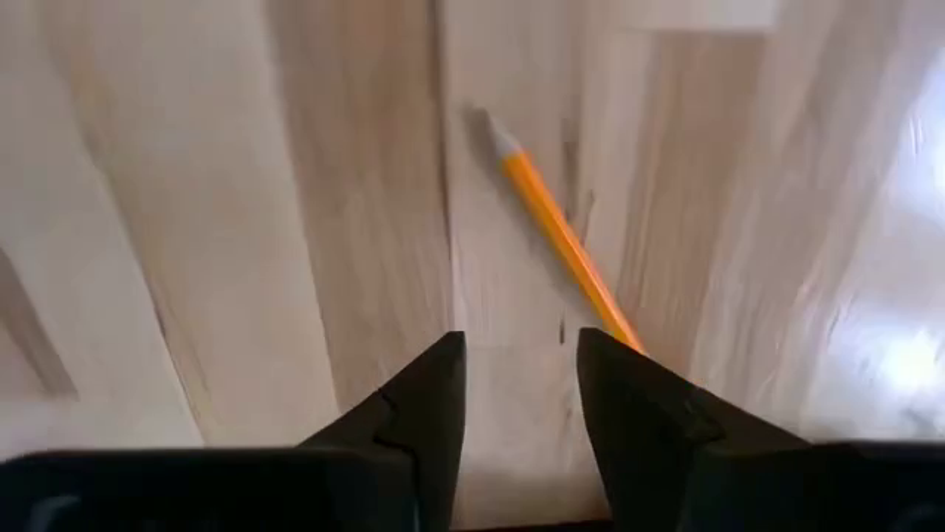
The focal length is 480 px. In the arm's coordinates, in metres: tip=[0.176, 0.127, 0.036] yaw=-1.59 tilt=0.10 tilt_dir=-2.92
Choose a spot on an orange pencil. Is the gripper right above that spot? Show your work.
Orange pencil: at (558, 246)
Where the gripper would land: (512, 261)
Offset right in the image ≈ 0.014 m
Offset up in the image ≈ 0.005 m
Image right, in the arm's axes = (cos(yaw), sin(yaw)) = (cos(-1.59), sin(-1.59)) = (-0.019, -1.000)
Image up, in the arm's axes = (-sin(yaw), cos(yaw)) = (1.000, -0.019)
Move = offset right × image right + offset up × image up = 0.014 × (-0.019, -1.000) + 0.005 × (1.000, -0.019) = (0.005, -0.014) m
Target = tip + move = (0.176, 0.127) + (0.005, -0.014) = (0.181, 0.113) m
Distance to move = √(0.005² + (-0.014)²) = 0.015 m
Lined up (within 0.02 m)? 0.015 < 0.02, so yes
